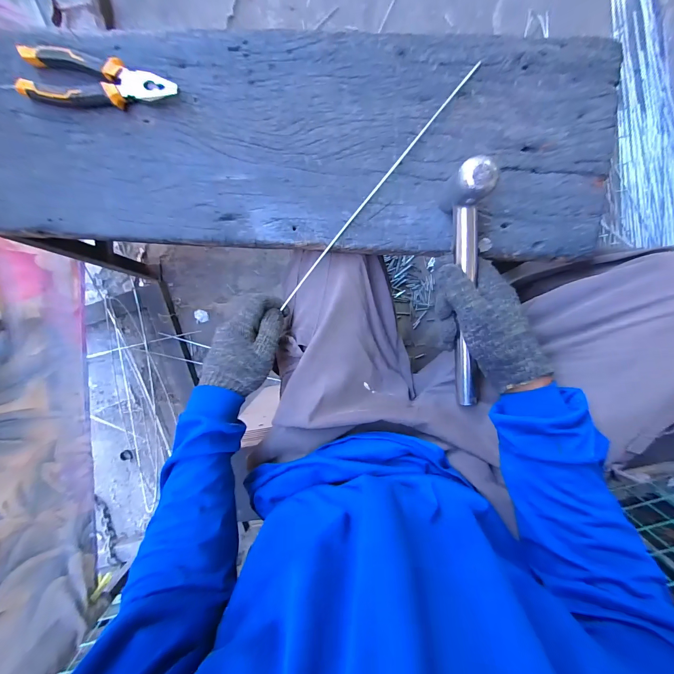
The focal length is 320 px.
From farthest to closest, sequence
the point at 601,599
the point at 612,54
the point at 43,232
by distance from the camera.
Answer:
the point at 43,232 > the point at 612,54 > the point at 601,599

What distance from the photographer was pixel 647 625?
9.69 inches

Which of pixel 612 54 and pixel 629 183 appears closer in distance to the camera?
pixel 612 54

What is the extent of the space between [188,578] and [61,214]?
0.460 meters

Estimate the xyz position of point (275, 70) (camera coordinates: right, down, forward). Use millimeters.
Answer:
(-73, -320, 384)

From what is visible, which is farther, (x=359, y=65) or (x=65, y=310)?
(x=65, y=310)

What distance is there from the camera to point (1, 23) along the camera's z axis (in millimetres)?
589

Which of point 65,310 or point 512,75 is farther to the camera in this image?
point 65,310

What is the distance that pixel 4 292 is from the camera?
69.3 cm

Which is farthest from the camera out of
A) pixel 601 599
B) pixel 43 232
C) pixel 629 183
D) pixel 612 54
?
pixel 629 183

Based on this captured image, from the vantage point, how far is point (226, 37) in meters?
0.384

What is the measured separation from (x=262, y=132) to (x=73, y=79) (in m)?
0.237

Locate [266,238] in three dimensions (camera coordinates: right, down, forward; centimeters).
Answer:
(-8.9, -12.5, 40.8)

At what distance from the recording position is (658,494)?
29.82 inches

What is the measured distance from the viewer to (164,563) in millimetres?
300

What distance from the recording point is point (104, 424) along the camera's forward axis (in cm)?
87.4

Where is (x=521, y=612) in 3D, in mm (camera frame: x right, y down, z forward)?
(121, 181, 211)

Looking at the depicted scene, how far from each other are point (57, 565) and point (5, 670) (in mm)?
154

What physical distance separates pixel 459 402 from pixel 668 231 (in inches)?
30.50

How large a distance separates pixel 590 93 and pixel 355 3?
634 mm

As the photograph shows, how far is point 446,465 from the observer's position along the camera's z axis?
364 millimetres

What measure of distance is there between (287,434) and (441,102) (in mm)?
434

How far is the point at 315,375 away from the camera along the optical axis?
1.321ft
